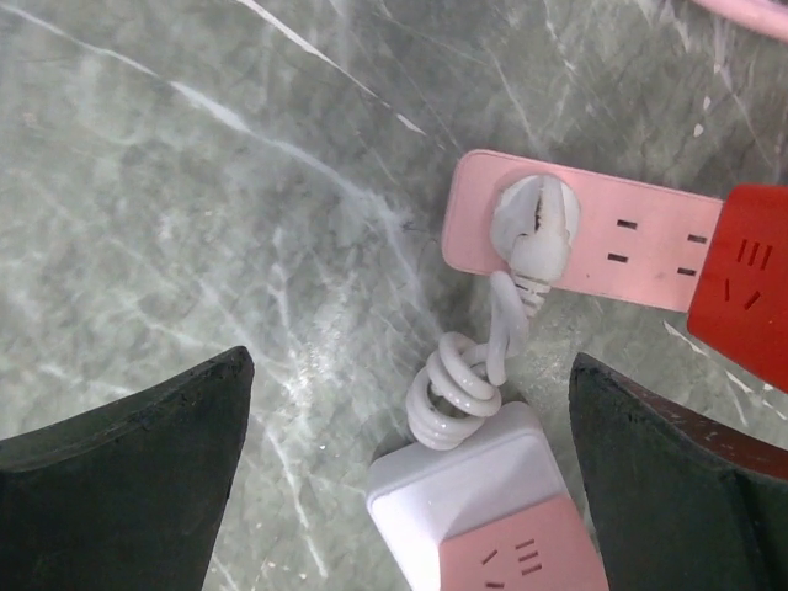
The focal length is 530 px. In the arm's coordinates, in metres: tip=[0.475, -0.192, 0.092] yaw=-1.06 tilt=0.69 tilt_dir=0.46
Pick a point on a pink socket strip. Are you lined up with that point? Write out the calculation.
Pink socket strip: pixel (649, 224)
Spot straight below the gripper: (410, 303)
Offset right in the picture ≈ 0.089 m
Offset up in the picture ≈ 0.035 m
Picture right, in the arm's axes = (cos(yaw), sin(yaw)) = (cos(-1.06), sin(-1.06)) = (0.489, -0.872)
Picture up, in the arm's axes = (-sin(yaw), cos(yaw)) = (0.872, 0.489)
Move = offset right × picture right + offset up × picture up = 0.089 × (0.489, -0.872) + 0.035 × (0.872, 0.489) = (0.074, -0.060) m
Goal = tip + move = (0.475, -0.192) + (0.074, -0.060) = (0.549, -0.252) m
Distance to move = √(0.074² + (-0.060)²) = 0.095 m
Lined up (within 0.02 m)? 0.095 ≥ 0.02, so no
